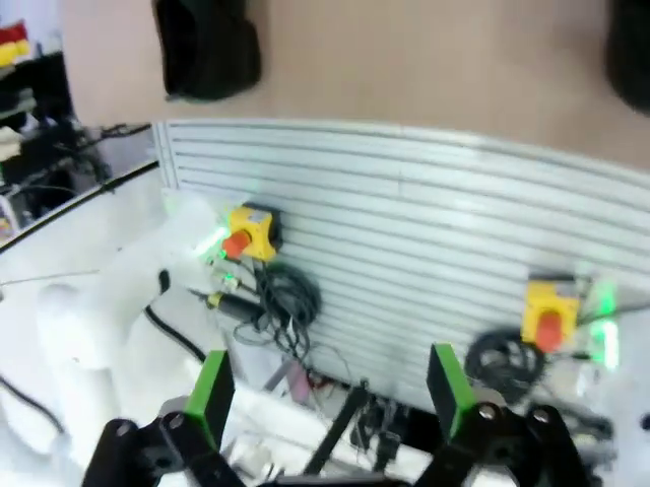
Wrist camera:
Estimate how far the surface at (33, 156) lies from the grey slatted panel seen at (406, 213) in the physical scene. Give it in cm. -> 274.2 cm
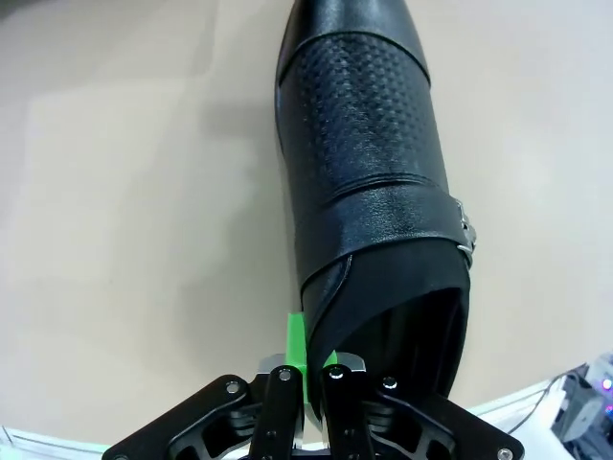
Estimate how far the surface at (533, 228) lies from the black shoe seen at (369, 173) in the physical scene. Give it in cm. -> 20.1 cm
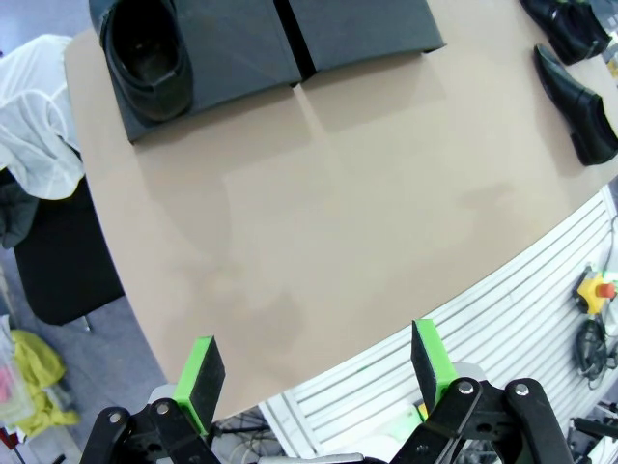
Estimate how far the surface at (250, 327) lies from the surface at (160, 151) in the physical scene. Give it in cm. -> 24.8 cm
